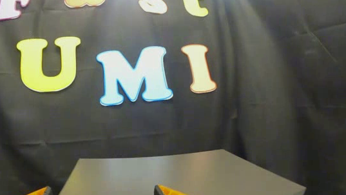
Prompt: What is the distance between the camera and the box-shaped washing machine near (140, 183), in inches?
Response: It's about 13.0 in away.

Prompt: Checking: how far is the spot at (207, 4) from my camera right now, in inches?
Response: I'd say 47.9 in.

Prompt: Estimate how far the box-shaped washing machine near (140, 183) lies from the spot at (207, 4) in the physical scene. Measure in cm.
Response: 125.3 cm or so.

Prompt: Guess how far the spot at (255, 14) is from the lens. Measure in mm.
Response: It's 1037 mm away.

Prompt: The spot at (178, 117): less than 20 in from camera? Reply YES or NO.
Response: NO

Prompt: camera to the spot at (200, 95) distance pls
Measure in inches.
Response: I'd say 42.8 in.

